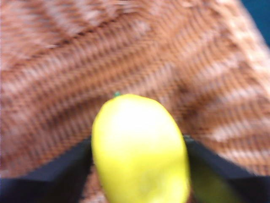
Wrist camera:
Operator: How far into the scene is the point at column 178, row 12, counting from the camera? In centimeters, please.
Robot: Roughly 13.4 centimeters
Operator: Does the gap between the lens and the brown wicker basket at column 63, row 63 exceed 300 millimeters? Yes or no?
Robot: No
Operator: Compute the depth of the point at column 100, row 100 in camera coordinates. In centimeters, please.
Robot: Roughly 15.7 centimeters
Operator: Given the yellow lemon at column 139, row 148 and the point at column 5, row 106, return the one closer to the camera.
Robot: The yellow lemon at column 139, row 148
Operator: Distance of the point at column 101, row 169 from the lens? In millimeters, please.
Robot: Roughly 100 millimeters
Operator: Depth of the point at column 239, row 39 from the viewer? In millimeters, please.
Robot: Roughly 111 millimeters
